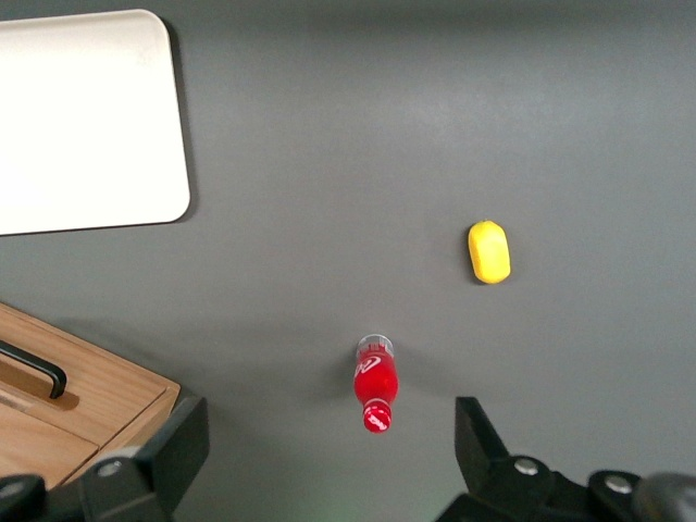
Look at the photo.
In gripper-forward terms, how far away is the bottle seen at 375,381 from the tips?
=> Approximately 11.7 in
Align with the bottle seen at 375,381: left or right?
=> Right
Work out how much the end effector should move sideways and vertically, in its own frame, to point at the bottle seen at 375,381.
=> Right by 1.3 in, down by 4.7 in
